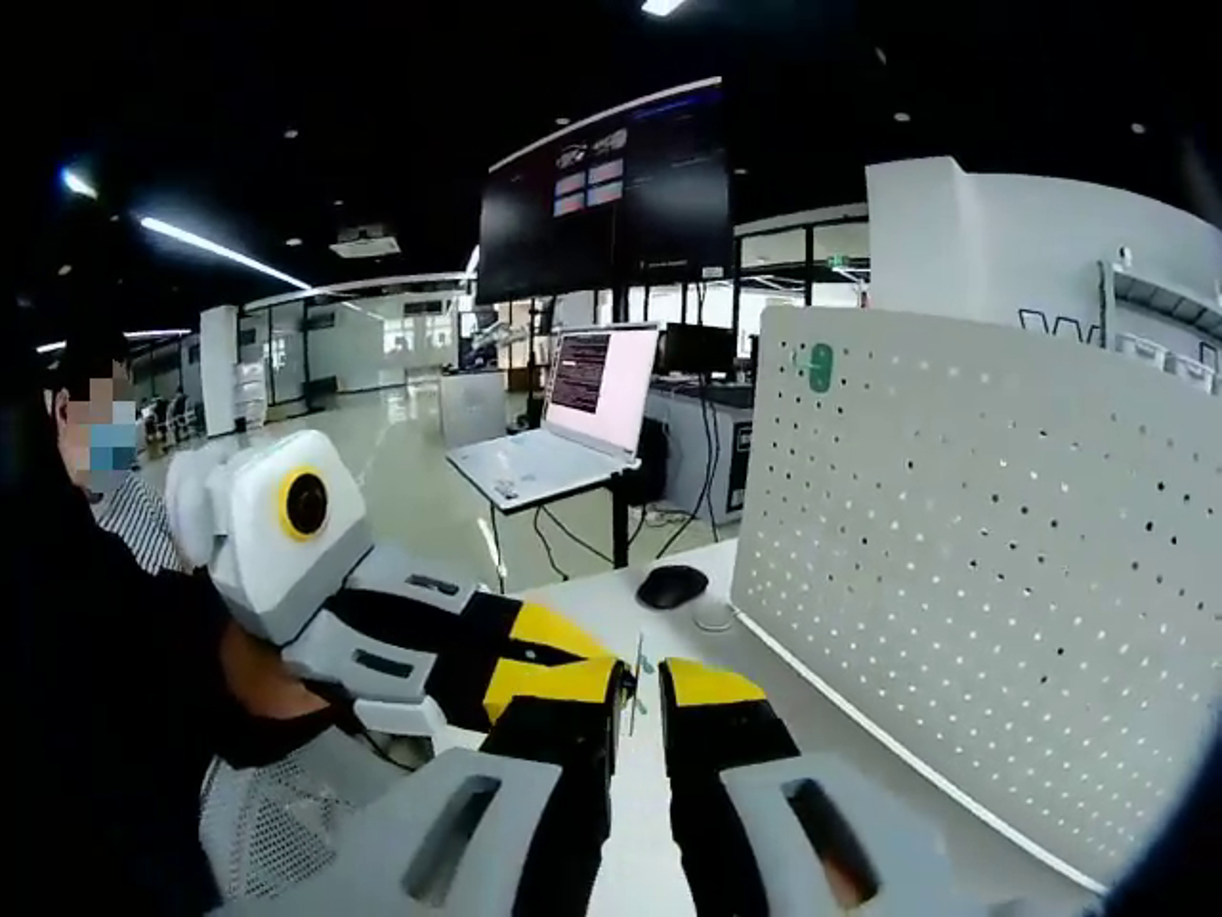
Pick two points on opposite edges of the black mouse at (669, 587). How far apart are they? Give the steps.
Real size ≈ 8.9 cm
Edges: (640, 587), (705, 587)
Size in pixels = 705 - 640 = 65 px
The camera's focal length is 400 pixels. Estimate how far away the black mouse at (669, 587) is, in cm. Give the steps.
Depth = focal length · real size / size in pixels = 400 · 8.9 / 65 = 54.8 cm
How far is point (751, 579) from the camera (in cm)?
45.2
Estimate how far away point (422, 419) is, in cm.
495.7
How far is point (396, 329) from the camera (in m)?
5.077
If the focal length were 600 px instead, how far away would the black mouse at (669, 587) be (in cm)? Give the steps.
Depth = focal length · real size / size in pixels = 600 · 8.9 / 65 = 82.2 cm
